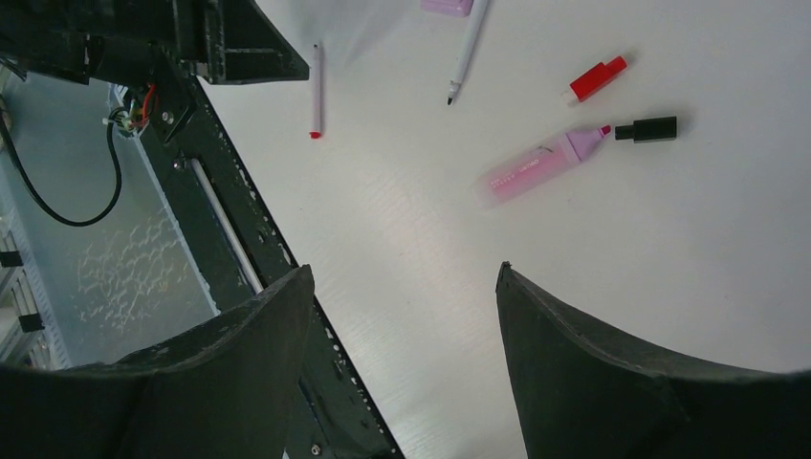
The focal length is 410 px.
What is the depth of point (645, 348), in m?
0.081
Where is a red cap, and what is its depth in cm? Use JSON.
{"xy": [598, 76], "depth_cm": 26.2}
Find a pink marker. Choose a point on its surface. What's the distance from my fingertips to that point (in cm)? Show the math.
Where the fingertips would meet: pixel (404, 276), depth ~ 14.9 cm
Pink marker: pixel (514, 177), depth ~ 29.0 cm
Forward = object depth - fingertip depth = 29.0 - 14.9 = 14.1 cm
Right of the fingertips ~ 7.5 cm
Down from the fingertips ~ -5.3 cm
Straight-line distance = sqrt(forward**2 + right**2 + down**2) = sqrt(14.1**2 + 7.5**2 + (-5.3)**2) = 16.8 cm
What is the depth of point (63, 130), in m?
0.608
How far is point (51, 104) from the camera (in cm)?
62.5
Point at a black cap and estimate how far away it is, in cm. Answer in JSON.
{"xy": [654, 129], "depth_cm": 24.8}
